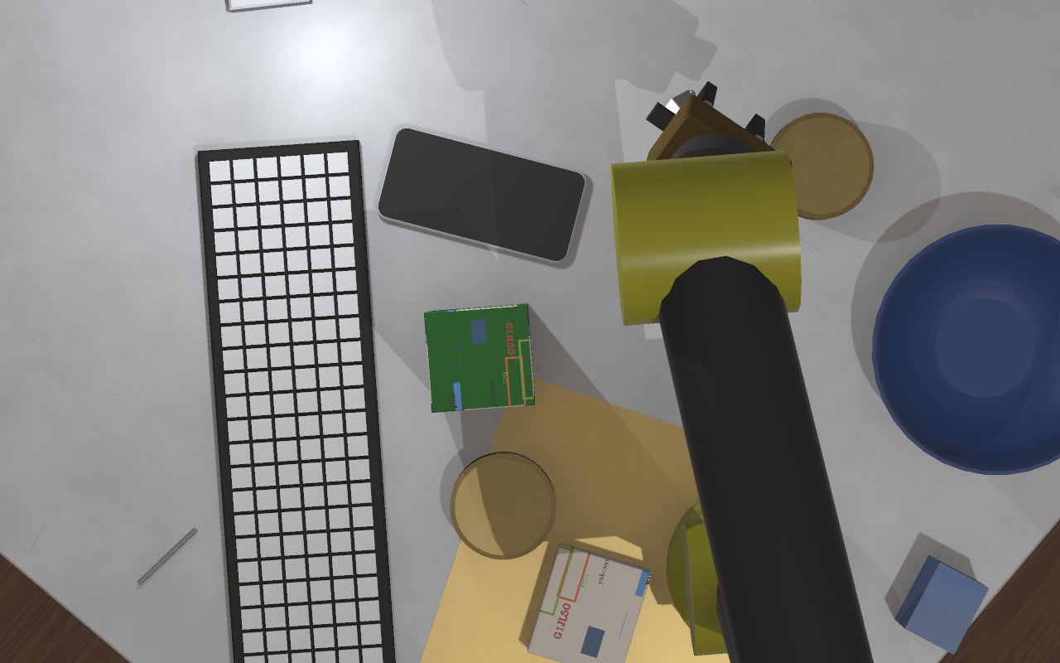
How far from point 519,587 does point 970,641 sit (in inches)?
33.34

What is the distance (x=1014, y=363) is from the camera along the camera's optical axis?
2360 mm

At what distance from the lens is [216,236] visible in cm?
234.7

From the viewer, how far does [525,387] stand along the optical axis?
216.5 cm

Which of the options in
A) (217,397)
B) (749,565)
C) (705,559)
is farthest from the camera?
(217,397)

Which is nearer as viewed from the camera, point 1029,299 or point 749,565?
point 749,565

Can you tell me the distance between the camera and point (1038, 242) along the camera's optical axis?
231.4 cm

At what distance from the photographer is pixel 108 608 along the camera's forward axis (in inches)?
93.23

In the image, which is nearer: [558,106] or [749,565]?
[749,565]

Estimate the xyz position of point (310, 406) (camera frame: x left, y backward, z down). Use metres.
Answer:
(0.176, -2.348, 0.060)

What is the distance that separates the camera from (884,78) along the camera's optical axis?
7.747ft

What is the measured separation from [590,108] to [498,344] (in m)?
0.282

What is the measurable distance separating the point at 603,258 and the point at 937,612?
389 mm

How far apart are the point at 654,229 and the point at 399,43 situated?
533mm

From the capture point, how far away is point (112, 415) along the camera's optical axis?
2.366 meters

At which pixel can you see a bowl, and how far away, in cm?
[975, 350], 236.0 cm

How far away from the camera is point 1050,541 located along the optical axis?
10.038 ft

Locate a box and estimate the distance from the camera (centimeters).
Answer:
[479, 358], 216.5 centimeters

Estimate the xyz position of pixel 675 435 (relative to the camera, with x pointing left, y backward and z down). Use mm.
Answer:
(-118, -2365, 84)
